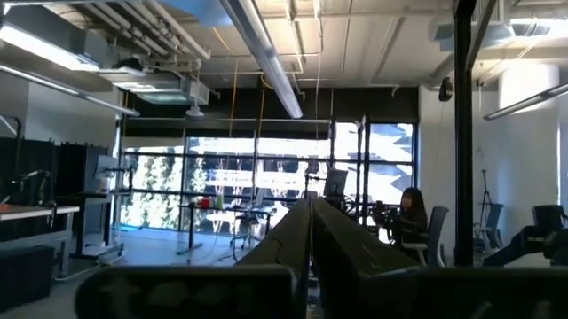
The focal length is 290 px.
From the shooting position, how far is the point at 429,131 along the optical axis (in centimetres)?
470.8

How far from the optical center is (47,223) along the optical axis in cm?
330.7

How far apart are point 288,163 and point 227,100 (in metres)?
1.669

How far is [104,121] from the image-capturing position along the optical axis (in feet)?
16.210

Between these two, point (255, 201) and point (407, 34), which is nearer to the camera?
point (407, 34)

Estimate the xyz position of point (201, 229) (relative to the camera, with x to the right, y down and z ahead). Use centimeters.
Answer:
(-146.6, 114.1, 493.5)

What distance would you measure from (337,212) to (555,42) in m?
4.852

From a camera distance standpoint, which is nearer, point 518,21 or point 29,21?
point 518,21

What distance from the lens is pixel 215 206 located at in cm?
489.5

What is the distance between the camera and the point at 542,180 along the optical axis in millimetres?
3748

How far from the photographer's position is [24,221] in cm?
308.8

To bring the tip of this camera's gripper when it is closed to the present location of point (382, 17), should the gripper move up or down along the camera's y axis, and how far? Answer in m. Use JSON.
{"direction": "up", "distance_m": 1.671}

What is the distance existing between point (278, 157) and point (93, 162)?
9.236 feet

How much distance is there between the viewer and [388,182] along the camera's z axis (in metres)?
4.786

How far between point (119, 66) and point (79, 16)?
739 mm

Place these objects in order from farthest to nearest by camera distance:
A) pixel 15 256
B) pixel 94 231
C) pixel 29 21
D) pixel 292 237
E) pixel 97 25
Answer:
pixel 94 231, pixel 97 25, pixel 29 21, pixel 15 256, pixel 292 237

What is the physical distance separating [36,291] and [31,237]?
0.604 m

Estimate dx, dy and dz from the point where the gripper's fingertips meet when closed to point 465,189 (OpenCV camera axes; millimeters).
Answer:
(501, 56, 704)

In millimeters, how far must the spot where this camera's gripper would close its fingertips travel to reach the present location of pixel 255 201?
4855

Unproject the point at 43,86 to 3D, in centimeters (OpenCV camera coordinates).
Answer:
(-328.0, -103.7, 384.6)

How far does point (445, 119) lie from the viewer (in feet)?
15.307

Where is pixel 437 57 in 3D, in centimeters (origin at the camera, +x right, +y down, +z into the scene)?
(212.5, -148.3, 399.3)

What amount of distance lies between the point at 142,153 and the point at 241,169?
6.272ft

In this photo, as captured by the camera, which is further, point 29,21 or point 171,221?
point 171,221

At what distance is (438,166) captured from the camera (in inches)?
179.75

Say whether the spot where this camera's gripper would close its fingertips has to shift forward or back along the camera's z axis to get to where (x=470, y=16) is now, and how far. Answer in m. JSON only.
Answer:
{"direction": "forward", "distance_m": 0.801}

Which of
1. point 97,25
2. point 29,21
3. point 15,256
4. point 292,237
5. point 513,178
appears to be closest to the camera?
point 292,237
